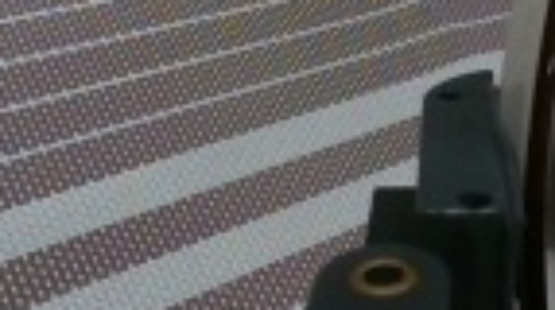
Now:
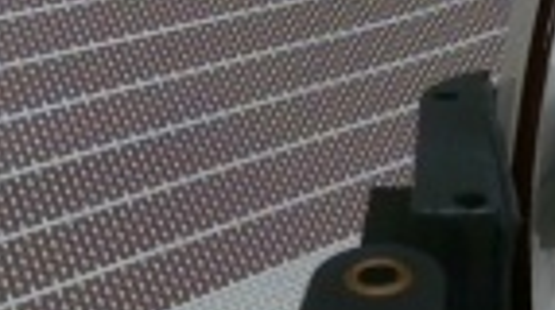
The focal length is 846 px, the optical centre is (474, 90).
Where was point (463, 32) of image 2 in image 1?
out of view
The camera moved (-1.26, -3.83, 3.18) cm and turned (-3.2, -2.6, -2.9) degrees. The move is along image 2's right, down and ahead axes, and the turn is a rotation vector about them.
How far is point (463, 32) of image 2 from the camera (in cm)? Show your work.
In image 1: out of view, so can't triangulate
Depth ~ 23.2 cm
